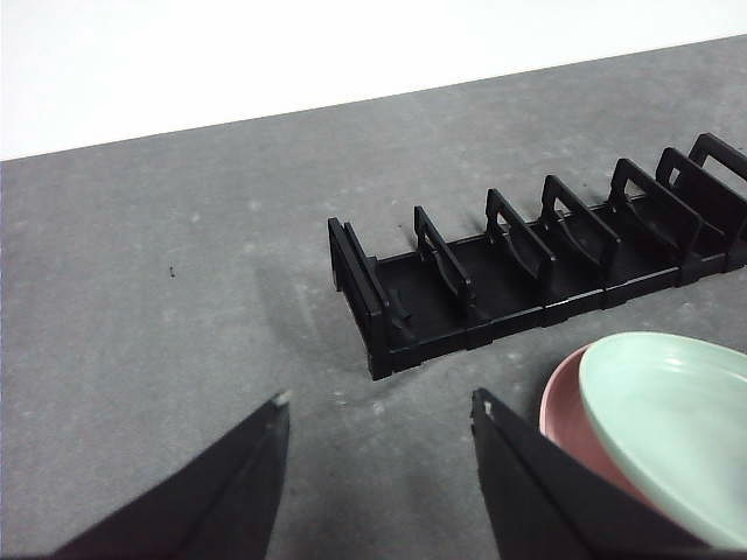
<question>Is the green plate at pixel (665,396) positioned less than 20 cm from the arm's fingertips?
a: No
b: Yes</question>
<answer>a</answer>
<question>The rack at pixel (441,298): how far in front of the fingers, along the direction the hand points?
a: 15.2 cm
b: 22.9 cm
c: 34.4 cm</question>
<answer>c</answer>
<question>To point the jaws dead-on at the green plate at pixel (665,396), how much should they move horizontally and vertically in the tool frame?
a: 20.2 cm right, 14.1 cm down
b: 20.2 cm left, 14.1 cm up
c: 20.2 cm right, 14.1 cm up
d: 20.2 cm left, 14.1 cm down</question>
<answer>a</answer>
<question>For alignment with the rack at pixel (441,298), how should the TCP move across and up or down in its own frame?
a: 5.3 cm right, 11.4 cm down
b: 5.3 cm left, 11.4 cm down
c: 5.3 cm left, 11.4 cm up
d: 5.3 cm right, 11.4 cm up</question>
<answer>a</answer>
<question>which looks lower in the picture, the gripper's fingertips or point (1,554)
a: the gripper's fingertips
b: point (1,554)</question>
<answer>b</answer>
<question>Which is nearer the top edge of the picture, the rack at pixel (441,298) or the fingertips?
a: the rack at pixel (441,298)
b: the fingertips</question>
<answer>a</answer>
